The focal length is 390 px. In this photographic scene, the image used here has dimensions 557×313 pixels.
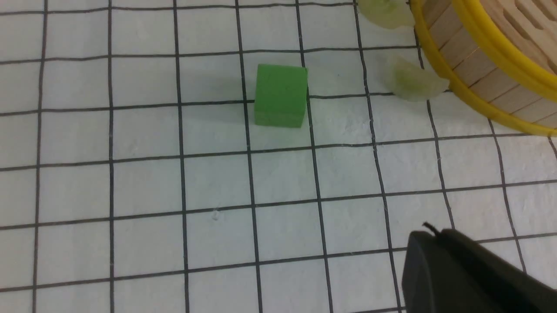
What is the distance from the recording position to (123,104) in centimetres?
28.8

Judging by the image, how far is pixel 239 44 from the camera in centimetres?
30.8

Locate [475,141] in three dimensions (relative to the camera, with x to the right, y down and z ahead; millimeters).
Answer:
(152, -16, 308)

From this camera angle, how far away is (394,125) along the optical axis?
1.001 feet

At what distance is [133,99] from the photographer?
29.0cm

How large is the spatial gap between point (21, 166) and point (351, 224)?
234 millimetres

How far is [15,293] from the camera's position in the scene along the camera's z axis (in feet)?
0.834

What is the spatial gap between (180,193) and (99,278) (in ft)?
0.246

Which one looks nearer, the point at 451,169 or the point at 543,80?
the point at 543,80

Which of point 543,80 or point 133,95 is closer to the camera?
point 543,80

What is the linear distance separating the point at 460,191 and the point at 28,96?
325mm

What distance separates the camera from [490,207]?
29.8 centimetres

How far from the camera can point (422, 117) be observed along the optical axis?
309mm

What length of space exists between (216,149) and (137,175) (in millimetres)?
58

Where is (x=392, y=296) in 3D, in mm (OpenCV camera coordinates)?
(78, 95, 276)

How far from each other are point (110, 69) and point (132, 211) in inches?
4.27

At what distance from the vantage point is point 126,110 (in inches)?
11.33

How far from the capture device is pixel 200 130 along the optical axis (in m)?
0.290

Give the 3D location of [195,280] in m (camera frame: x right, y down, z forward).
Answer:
(-0.058, 0.080, 0.266)

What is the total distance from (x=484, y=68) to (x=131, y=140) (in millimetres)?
254

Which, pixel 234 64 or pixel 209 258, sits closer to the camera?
pixel 209 258
